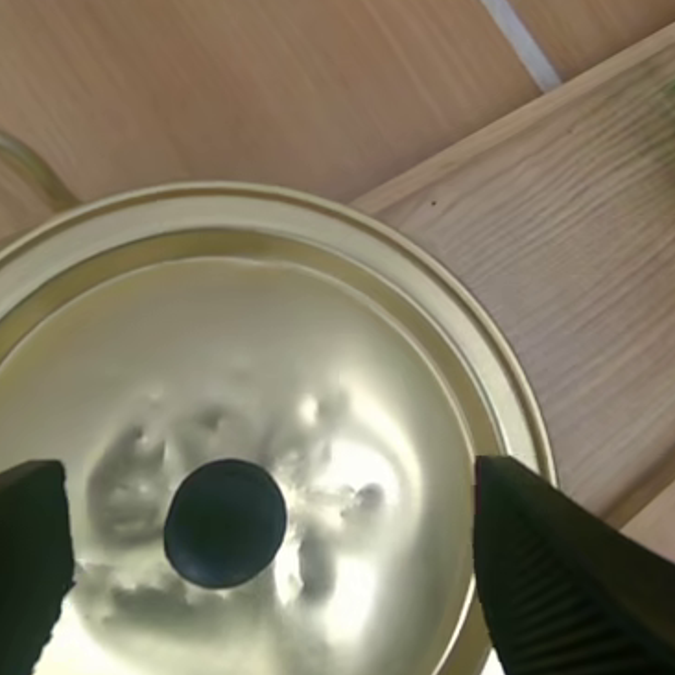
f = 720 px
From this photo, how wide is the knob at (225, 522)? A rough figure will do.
3 cm.
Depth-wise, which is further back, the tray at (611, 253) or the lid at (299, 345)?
The tray.
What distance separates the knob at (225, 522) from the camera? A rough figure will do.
15 cm.
